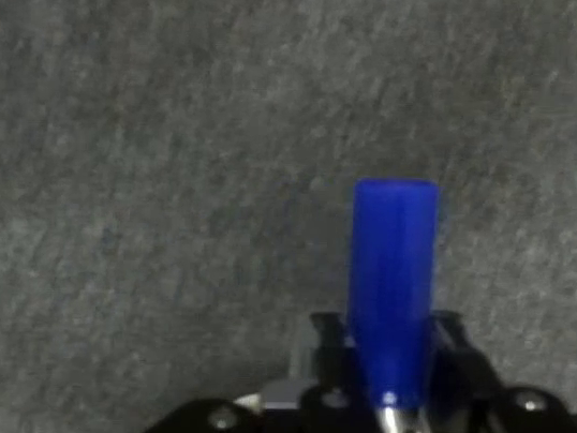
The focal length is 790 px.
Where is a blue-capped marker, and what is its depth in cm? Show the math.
Position in the image: (395, 202)
Opposite edges: (385, 408), (396, 180)
Size in the image = sqrt((396 - 385)**2 + (408 - 180)**2) = 228 px
True size ~ 4.7 cm
Depth = focal length * true size / size in the image = 790 * 4.7 / 228 = 16.3 cm
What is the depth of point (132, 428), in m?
0.21
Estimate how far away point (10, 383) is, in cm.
20.0
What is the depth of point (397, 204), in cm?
15.9
